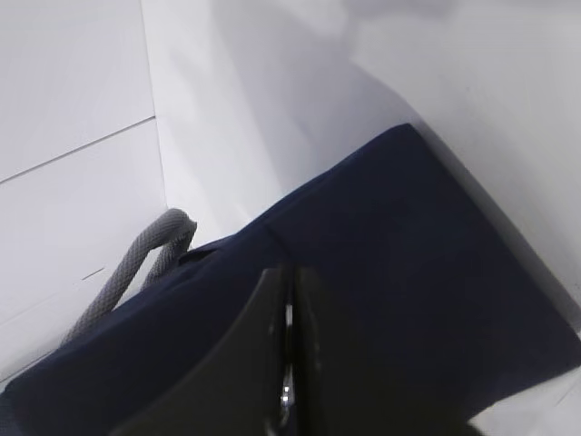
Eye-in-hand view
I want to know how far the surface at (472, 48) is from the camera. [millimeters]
Roughly 184 millimeters from the viewpoint.
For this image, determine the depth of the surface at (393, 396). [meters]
It's 0.065 meters away.
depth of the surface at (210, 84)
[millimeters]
413 millimeters from the camera.
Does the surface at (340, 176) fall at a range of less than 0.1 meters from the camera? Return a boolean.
false
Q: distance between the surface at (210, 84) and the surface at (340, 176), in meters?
It comes to 0.256 meters.
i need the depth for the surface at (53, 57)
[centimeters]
The depth is 46.6 centimeters.
